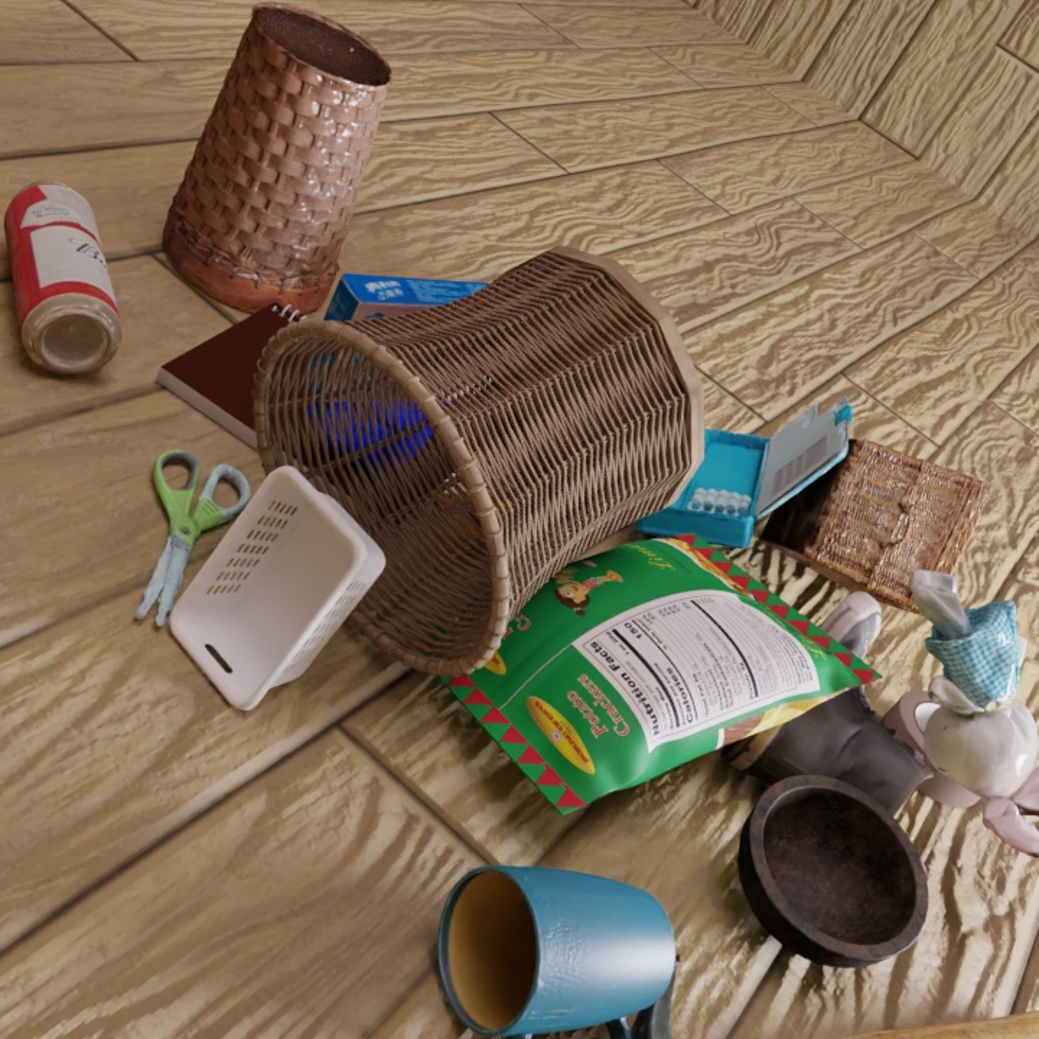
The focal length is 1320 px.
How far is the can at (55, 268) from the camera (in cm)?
95.6
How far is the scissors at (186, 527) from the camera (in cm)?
84.6
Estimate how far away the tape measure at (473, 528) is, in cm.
98.2
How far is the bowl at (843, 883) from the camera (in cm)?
82.9
